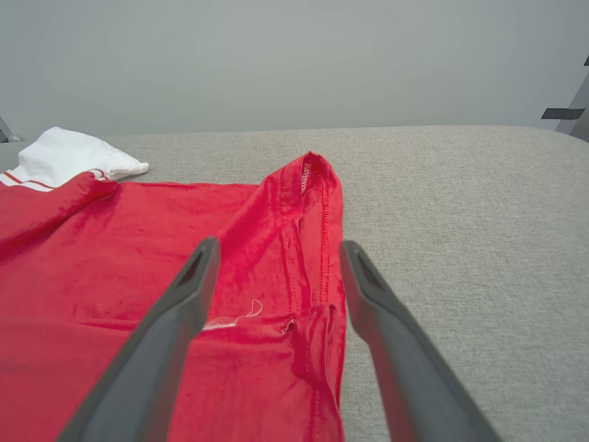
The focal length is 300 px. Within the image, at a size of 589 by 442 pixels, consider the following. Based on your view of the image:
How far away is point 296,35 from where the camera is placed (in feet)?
1.594

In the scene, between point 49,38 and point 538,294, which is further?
point 49,38

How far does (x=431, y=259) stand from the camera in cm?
22.4

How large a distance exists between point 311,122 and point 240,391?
0.522 meters

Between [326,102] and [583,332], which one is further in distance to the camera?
[326,102]

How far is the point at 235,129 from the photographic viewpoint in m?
0.612

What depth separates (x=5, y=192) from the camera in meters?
0.278

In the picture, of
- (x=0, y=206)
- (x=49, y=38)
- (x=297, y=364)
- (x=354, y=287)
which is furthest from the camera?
(x=49, y=38)

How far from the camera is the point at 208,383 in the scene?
0.160 m

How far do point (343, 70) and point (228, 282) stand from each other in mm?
454

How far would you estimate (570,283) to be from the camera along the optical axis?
0.212m

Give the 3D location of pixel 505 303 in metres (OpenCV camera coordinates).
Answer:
(0.134, 0.053, 0.201)

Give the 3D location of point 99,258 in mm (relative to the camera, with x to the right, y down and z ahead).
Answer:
(-151, 29, 221)

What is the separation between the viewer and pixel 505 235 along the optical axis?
242mm

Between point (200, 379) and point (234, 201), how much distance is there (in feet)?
0.479

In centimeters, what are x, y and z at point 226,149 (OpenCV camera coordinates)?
(-8.0, -8.4, 34.8)

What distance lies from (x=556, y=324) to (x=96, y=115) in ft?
2.576

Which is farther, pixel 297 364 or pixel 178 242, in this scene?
pixel 178 242

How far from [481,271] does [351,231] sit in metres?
0.092

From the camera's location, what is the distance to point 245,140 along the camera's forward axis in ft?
1.207

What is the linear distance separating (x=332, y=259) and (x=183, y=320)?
15.6cm

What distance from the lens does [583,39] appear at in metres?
0.465

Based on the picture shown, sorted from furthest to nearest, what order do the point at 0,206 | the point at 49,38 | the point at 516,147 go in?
the point at 49,38, the point at 516,147, the point at 0,206
